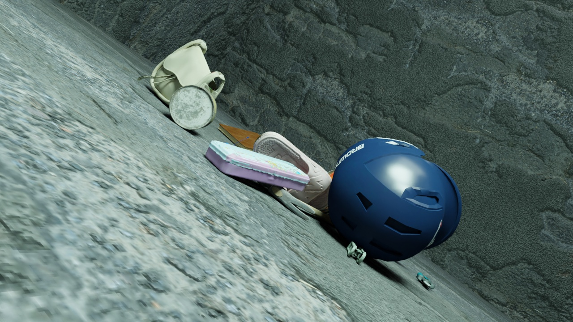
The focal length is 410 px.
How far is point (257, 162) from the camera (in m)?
0.725
